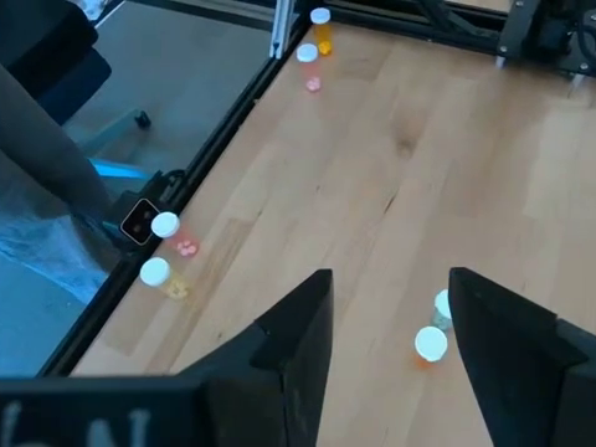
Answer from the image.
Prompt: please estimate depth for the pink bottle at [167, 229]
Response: 407 millimeters

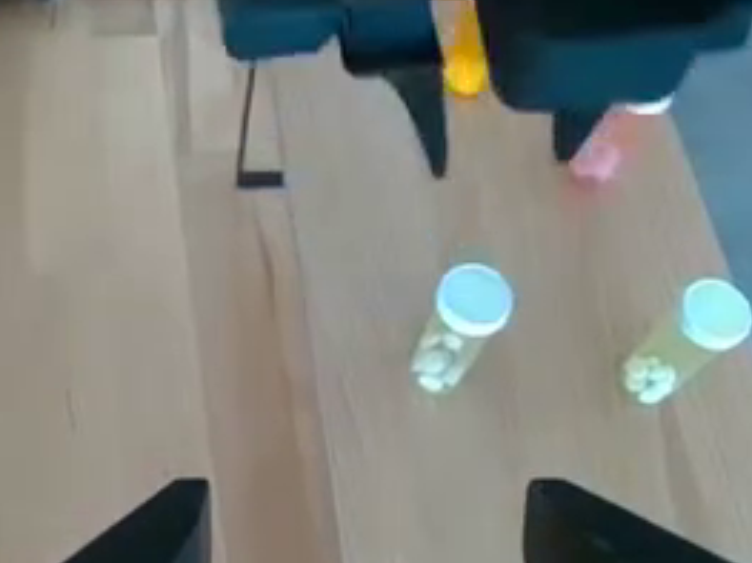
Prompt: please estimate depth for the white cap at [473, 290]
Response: 328 millimeters

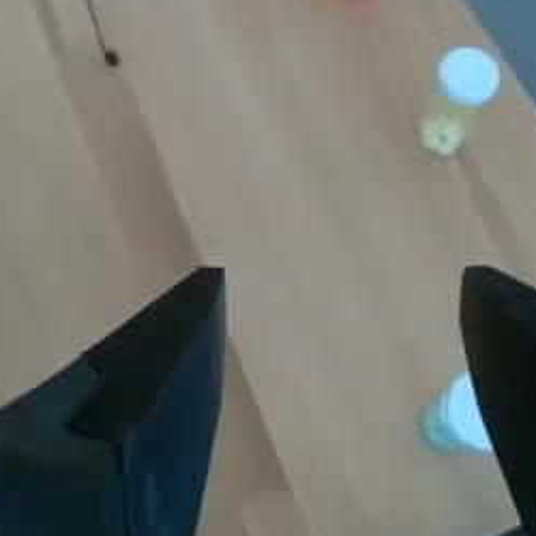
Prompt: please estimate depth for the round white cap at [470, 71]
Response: 300 millimeters

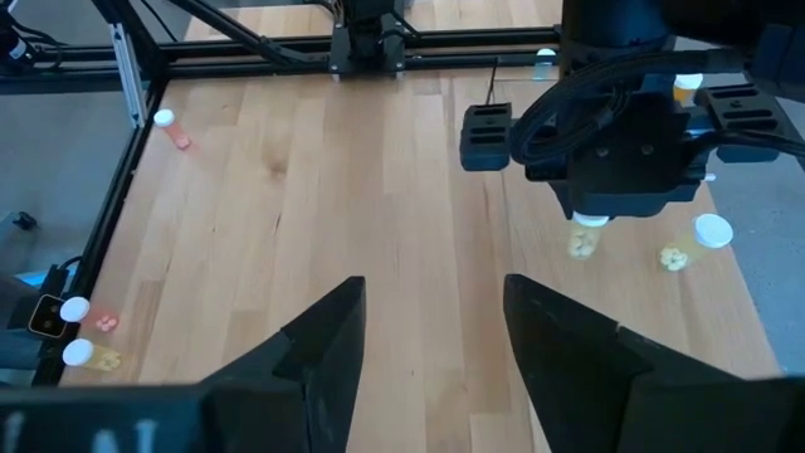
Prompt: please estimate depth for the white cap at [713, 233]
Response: 300 millimeters

